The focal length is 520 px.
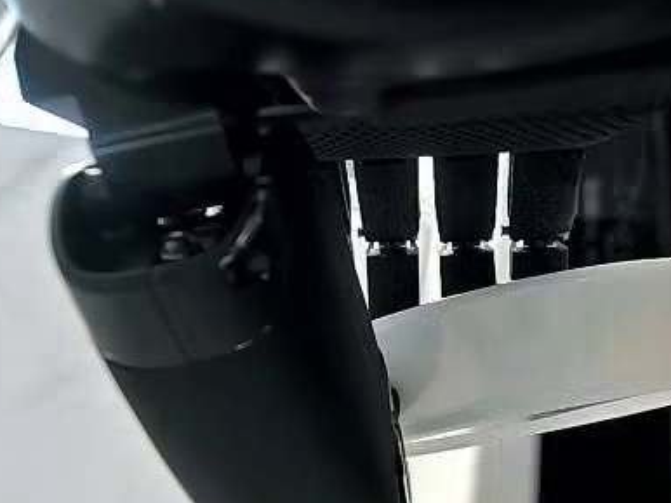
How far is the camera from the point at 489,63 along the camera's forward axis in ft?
0.160

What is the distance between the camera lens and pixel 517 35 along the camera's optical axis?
0.151 ft

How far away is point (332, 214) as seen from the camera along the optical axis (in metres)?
0.066

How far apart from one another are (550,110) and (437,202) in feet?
0.306

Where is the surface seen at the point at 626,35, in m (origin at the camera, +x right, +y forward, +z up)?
(0.025, 0.045, 0.019)

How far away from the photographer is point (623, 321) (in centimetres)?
12.4

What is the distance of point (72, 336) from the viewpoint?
850 millimetres

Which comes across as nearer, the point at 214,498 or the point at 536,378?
the point at 214,498

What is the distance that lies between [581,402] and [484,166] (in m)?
0.065

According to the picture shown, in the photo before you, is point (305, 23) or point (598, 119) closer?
point (305, 23)

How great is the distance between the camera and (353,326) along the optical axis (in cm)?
6.8

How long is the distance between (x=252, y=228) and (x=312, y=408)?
0.078ft

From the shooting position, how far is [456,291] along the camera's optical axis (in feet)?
0.520

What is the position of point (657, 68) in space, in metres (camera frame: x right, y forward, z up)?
(0.030, 0.048, 0.017)

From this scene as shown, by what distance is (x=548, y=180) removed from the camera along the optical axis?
13.2cm

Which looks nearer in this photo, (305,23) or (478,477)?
(305,23)

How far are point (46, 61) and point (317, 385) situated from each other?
4.4 centimetres

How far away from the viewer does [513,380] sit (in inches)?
4.87

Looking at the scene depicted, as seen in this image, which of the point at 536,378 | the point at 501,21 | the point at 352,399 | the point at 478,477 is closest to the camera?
the point at 501,21

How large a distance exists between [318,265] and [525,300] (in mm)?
80

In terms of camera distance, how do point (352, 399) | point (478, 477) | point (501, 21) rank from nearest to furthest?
point (501, 21) → point (352, 399) → point (478, 477)

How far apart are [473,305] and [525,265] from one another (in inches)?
1.22

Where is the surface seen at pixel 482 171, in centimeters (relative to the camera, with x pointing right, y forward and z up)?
(3.9, 13.8, 2.1)
